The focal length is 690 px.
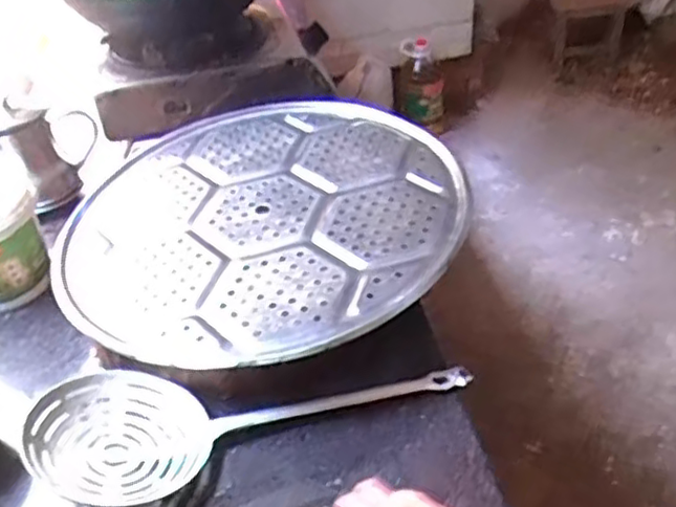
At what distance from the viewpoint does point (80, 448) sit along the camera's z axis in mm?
596

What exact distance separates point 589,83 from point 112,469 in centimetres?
216.0

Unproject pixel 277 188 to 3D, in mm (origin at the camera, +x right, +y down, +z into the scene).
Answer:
(-68, -73, 762)

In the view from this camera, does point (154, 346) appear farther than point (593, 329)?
No

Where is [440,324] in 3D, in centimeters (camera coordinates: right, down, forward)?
(24.3, 16.7, 162.3)

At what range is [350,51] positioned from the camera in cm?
200.1

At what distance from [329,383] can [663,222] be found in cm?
156.8

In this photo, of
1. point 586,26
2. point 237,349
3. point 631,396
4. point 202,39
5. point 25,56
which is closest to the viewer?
point 237,349

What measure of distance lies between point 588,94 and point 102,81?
1821mm

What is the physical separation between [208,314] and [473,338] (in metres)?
1.09

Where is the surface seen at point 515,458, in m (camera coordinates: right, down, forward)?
(0.358, 0.414, 1.385)

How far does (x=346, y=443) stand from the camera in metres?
0.61

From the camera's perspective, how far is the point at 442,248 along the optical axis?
655 millimetres

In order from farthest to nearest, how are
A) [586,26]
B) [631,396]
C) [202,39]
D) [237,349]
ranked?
[586,26] → [631,396] → [202,39] → [237,349]

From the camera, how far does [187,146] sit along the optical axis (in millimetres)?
847

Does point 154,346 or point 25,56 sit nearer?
point 154,346

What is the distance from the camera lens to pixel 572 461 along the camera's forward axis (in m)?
1.39

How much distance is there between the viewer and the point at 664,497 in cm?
132.8

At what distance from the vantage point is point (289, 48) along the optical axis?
3.323ft

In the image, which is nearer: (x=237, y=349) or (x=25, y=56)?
(x=237, y=349)

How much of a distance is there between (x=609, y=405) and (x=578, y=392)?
0.07 metres

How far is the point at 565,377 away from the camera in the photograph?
1.56 m

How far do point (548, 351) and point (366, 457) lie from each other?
1.12 metres
